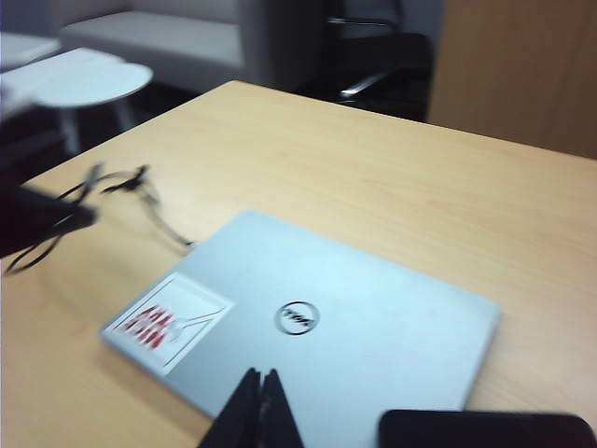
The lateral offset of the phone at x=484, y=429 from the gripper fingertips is 0.14 metres to the right.
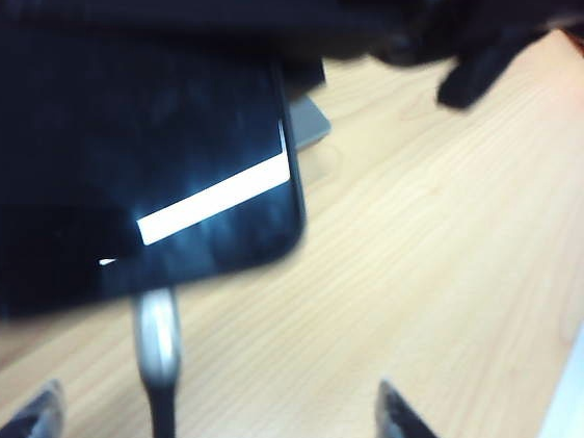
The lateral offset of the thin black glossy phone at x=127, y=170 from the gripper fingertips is 0.02 metres to the left.
